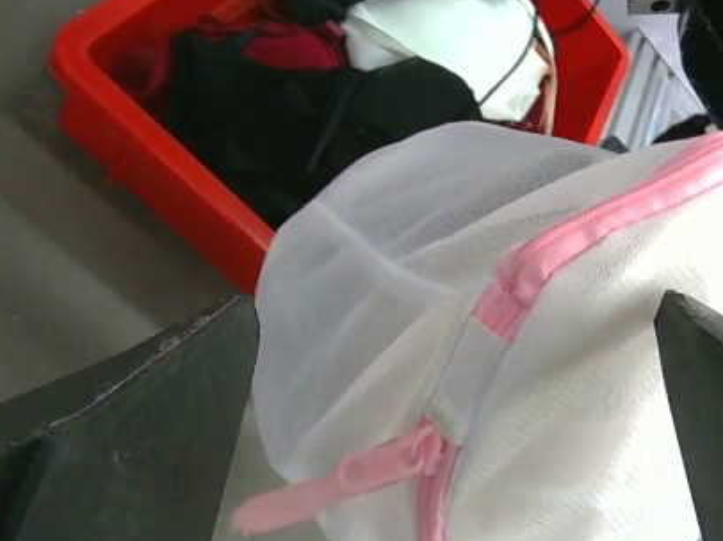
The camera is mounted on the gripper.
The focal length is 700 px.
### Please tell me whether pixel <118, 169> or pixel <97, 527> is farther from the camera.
Pixel <118, 169>

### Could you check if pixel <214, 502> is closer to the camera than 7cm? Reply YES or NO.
NO

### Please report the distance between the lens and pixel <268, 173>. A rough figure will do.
About 38cm

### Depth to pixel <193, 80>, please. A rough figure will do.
About 37cm

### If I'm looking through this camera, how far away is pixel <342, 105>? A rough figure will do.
About 38cm

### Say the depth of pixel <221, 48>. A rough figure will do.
About 38cm

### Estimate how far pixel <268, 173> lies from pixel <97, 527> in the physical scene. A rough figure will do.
About 30cm

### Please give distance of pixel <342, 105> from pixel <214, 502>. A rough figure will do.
About 28cm

